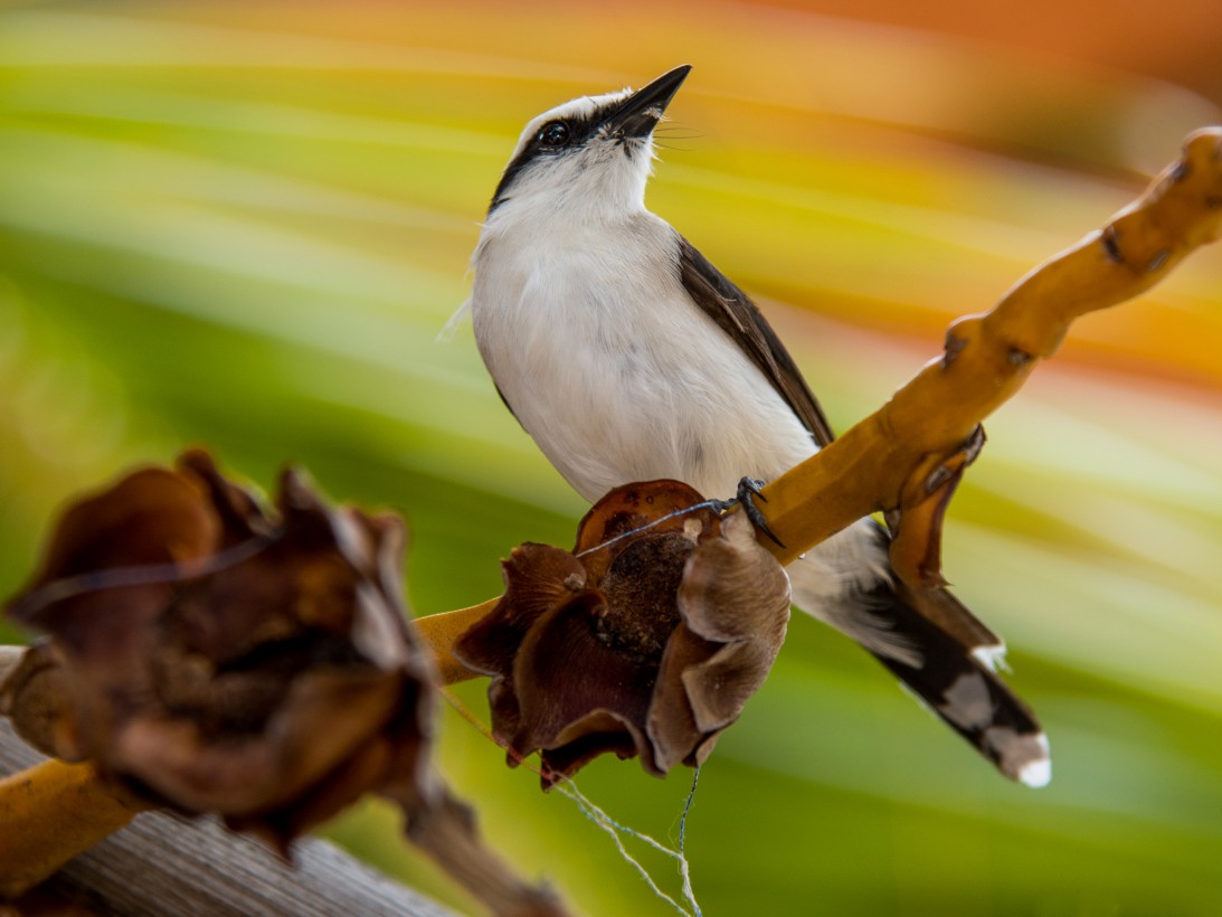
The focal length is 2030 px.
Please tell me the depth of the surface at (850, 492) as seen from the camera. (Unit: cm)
20.7 centimetres
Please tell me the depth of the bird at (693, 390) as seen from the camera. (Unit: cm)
33.1 centimetres
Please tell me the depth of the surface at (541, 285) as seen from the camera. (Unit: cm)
33.3 centimetres
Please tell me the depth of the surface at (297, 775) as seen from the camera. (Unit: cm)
17.6 centimetres
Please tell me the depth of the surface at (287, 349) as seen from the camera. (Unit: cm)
31.9 centimetres
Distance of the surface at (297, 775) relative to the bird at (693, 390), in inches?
6.5 inches
